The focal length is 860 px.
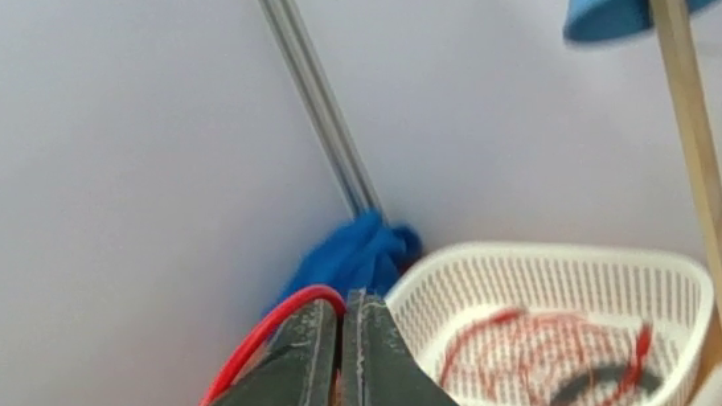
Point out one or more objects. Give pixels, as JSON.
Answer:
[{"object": "red cable", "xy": [262, 332]}]

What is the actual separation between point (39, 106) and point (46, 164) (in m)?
0.06

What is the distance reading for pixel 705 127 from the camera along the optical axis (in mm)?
633

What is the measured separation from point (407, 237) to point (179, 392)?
0.37 m

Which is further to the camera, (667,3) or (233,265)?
(233,265)

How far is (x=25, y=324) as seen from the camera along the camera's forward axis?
88.1 centimetres

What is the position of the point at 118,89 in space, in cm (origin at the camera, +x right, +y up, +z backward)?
(-26.8, 12.5, -93.2)

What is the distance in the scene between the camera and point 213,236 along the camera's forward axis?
103.7cm

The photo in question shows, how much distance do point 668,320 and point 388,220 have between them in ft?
1.41

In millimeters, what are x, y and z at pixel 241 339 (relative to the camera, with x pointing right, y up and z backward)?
(-153, -173, -1078)

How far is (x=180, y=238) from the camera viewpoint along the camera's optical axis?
3.294 feet

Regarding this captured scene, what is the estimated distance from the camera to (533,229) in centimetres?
103.3

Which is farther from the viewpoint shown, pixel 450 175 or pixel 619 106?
pixel 450 175

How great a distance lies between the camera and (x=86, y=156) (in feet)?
3.00

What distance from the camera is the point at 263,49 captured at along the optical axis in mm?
1067

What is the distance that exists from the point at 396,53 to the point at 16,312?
509mm

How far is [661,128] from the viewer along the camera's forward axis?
0.84 metres

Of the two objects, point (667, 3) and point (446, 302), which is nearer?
point (667, 3)
